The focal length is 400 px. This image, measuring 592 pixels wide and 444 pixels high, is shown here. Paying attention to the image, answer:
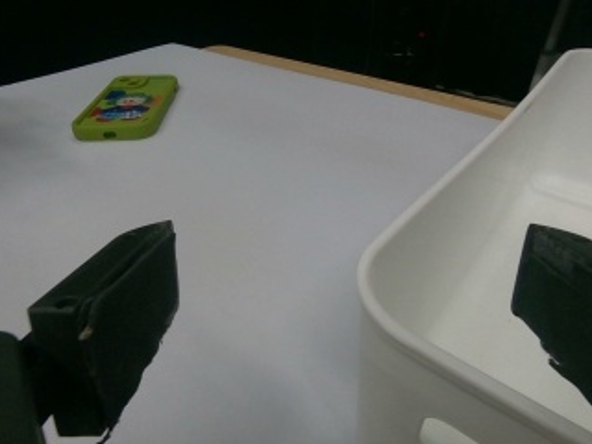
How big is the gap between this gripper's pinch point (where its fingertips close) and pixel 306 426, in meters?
0.092

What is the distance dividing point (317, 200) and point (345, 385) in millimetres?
143

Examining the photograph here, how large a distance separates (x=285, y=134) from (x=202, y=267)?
183 millimetres

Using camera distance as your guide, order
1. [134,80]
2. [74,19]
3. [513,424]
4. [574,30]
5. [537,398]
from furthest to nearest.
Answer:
[574,30]
[74,19]
[134,80]
[537,398]
[513,424]

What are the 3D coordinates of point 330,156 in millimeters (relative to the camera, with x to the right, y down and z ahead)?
(29, -56, 341)

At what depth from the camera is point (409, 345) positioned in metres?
0.083

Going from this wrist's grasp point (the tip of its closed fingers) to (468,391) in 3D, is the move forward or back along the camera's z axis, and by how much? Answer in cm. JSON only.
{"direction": "back", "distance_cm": 3.5}

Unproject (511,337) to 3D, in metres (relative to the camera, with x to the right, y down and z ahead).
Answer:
(0.104, 0.056, 0.190)

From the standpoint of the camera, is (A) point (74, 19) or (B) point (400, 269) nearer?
(B) point (400, 269)

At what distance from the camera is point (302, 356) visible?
0.188 m

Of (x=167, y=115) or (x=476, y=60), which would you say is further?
(x=476, y=60)

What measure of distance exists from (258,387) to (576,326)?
0.134 meters

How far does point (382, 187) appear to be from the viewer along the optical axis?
0.987 ft

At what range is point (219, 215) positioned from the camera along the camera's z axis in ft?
0.909

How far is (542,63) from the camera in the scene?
1.434 metres

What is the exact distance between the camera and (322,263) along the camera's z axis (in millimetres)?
237

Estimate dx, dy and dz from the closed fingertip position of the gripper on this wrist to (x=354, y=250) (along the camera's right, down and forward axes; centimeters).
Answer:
(2.4, 1.1, 13.3)

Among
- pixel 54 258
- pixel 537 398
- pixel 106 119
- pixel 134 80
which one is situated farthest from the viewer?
pixel 134 80

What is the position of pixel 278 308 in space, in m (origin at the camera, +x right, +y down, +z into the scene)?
(-0.009, 0.045, 0.212)

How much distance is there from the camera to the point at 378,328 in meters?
0.089

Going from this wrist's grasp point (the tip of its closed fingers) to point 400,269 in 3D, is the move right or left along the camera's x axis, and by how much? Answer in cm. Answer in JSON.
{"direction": "right", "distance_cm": 2.1}

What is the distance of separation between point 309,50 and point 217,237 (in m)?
1.382

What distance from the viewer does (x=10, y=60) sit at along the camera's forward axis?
906mm

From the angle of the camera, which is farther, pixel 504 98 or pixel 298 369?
pixel 504 98

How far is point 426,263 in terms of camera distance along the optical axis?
5.80 inches

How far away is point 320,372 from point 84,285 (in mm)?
136
